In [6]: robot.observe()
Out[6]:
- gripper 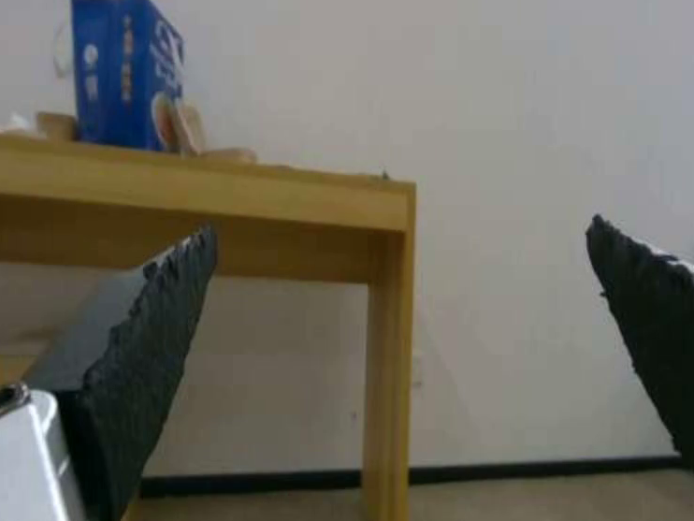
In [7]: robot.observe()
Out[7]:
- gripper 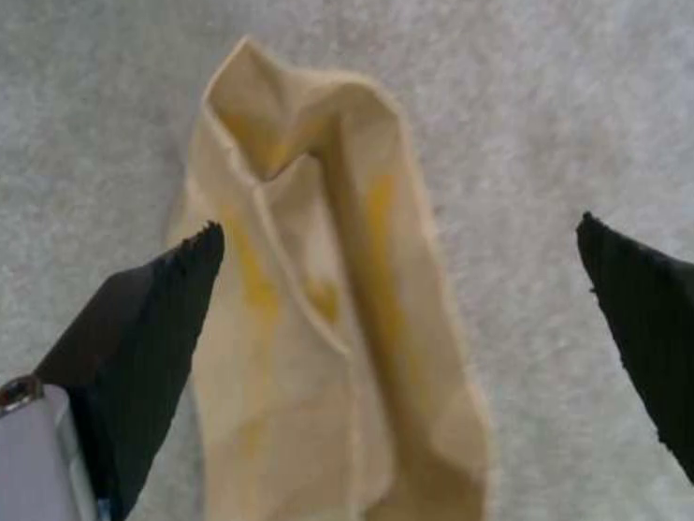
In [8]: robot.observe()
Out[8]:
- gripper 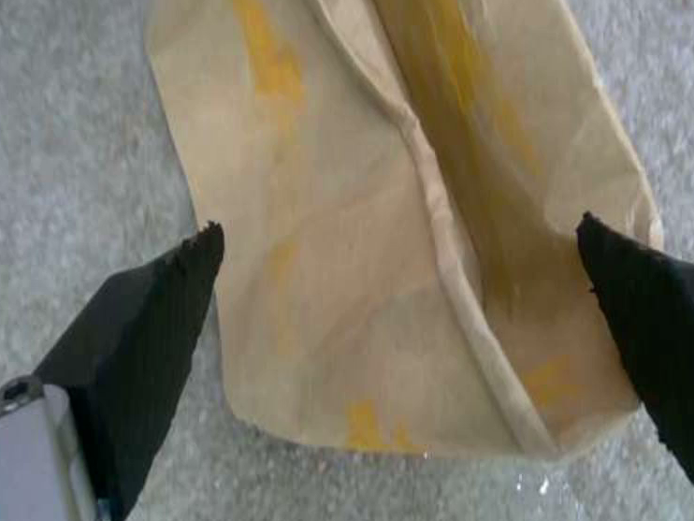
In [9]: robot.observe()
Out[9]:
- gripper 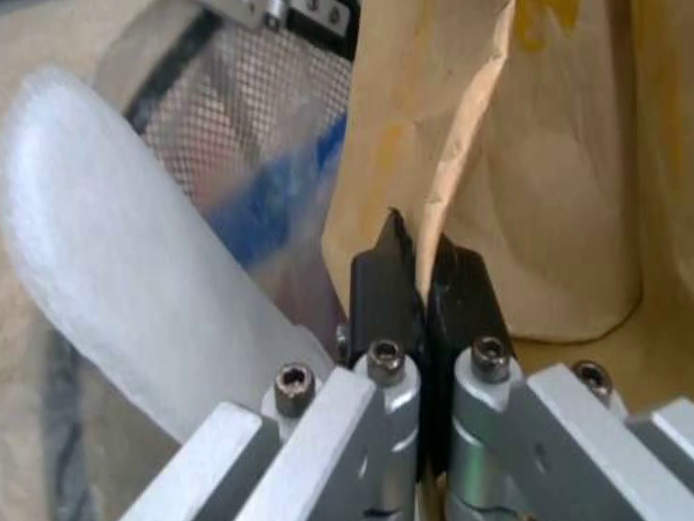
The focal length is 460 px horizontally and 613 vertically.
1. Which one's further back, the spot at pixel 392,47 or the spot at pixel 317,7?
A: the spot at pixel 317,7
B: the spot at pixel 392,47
A
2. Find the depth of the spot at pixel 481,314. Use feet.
0.3 ft
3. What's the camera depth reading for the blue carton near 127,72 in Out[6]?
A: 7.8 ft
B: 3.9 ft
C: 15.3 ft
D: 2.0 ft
B
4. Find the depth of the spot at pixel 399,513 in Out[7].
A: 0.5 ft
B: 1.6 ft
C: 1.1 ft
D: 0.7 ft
D
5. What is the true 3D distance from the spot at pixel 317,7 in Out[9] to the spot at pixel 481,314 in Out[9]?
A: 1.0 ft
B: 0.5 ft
B
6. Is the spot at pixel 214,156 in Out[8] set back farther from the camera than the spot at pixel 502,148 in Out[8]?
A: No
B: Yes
B
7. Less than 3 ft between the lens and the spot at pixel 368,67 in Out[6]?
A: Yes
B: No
B
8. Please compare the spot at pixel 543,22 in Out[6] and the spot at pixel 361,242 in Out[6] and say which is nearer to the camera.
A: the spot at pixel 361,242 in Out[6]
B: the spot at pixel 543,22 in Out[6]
A
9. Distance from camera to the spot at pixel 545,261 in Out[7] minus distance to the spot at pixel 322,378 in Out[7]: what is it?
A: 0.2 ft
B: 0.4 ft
B
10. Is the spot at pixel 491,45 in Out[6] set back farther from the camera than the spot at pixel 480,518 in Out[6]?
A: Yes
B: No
A
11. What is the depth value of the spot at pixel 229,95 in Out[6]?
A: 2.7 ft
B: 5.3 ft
B
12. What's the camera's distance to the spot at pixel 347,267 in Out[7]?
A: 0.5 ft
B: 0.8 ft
B
